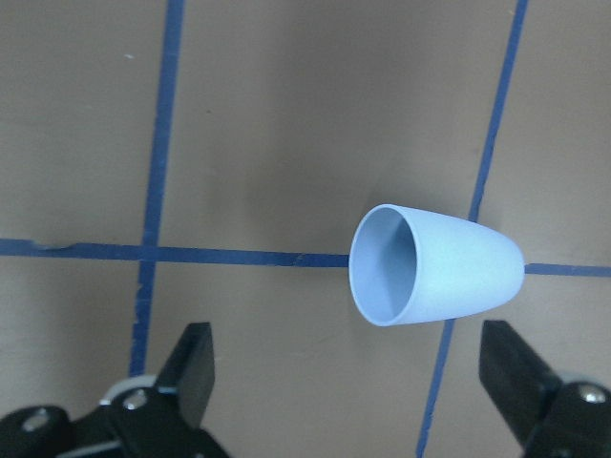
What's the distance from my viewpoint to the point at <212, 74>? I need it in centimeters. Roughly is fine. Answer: about 27 cm
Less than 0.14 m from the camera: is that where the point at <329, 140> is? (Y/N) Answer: N
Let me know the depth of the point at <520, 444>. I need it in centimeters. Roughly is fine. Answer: about 12 cm
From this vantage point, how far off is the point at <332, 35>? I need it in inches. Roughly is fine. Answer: about 11 in
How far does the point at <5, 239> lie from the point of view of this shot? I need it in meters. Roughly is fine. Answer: about 0.25 m
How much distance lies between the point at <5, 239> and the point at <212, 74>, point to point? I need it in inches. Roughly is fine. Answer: about 6 in
